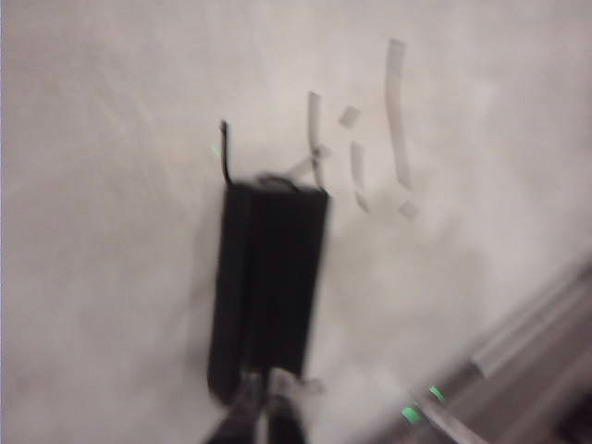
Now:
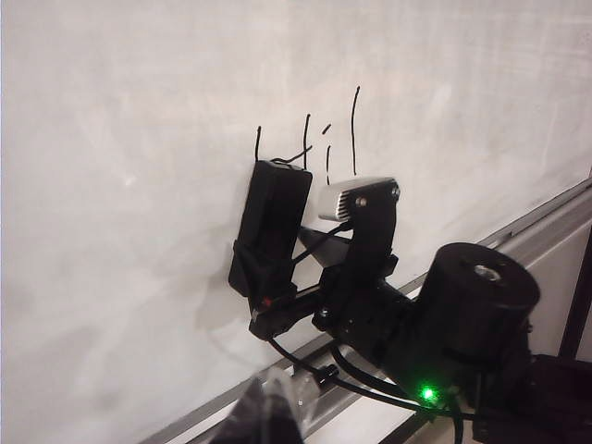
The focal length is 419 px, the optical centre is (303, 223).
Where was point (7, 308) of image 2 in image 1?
out of view
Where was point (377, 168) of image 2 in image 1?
[439, 174]
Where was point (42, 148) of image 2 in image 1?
out of view
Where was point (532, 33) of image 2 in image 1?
out of view
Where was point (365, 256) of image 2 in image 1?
moved
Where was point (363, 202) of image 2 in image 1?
moved
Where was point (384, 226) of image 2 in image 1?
moved
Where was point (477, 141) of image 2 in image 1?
[580, 119]
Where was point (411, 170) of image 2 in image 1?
[490, 171]
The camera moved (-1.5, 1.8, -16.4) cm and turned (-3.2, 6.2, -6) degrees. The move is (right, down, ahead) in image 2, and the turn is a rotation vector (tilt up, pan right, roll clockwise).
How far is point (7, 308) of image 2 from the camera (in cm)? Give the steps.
Match in image 1: out of view, so can't triangulate
Depth ~ 28.7 cm
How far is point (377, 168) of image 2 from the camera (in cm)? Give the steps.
Match in image 1: (439, 174)
Lens distortion: small
With the camera's turn undone = (439, 174) rotated by (3.2, -6.2, 6) degrees = (397, 164)
Parallax in x = 397 - 377 = 20 px
Pixels from centre = 397 - 303 = 94 px
Depth = (focal length * move right - pixels from centre * move ahead) / parallax = (419 * (-1.5) - 94 * (-16.4)) / 20 = (-628.5 - (-1541.6)) / 20 = 913.1 / 20 = 45.7 cm
